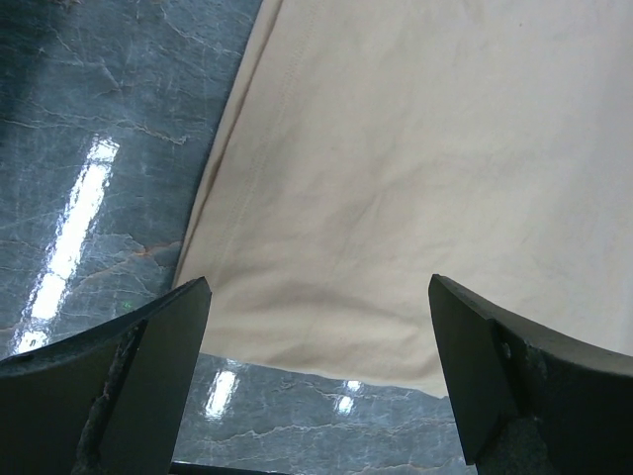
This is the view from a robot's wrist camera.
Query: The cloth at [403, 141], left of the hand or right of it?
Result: Right.
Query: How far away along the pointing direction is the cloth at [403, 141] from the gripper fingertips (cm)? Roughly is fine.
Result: About 14 cm.
